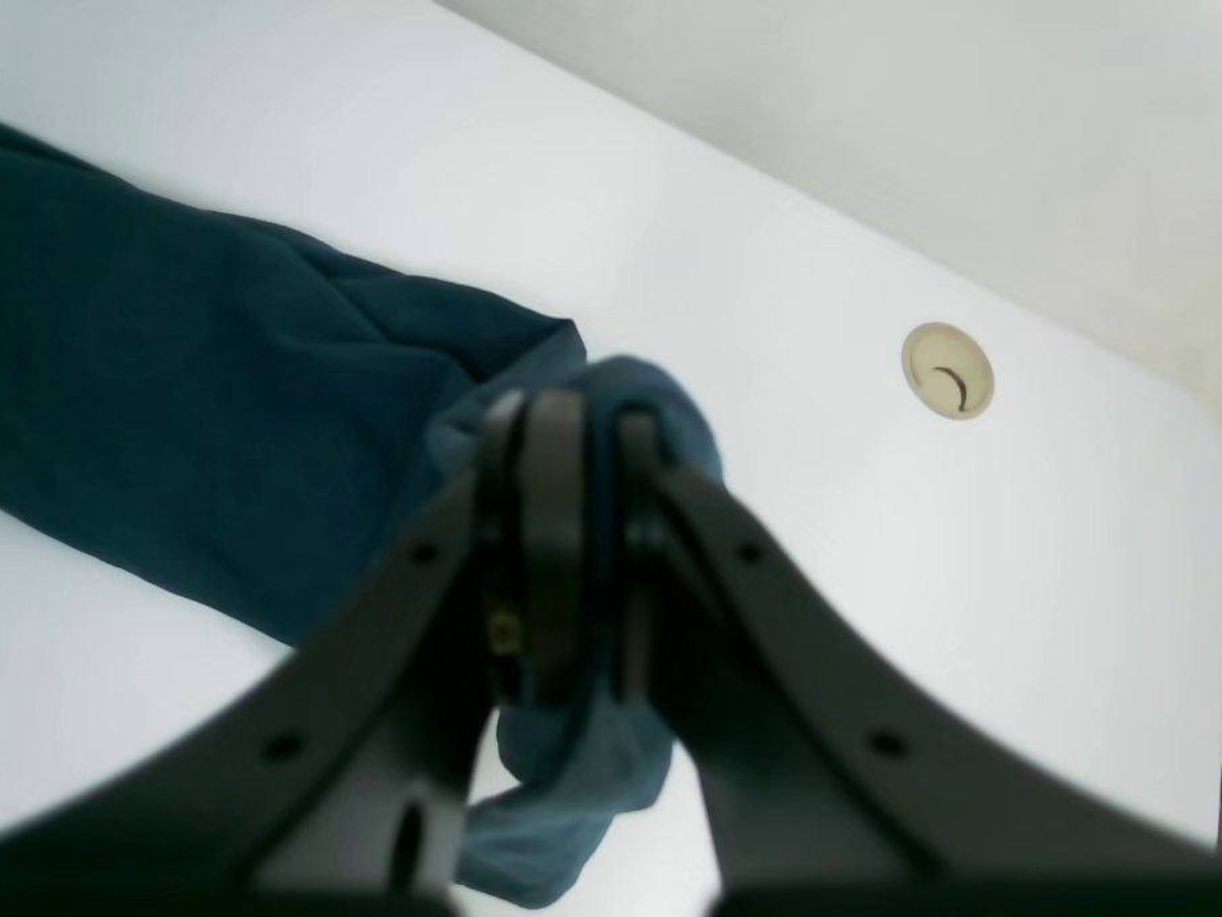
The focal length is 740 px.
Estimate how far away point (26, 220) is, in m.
0.342
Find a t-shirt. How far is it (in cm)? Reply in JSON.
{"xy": [64, 376], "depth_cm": 33.3}
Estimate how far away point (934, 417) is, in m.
0.454
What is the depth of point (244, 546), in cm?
33.4
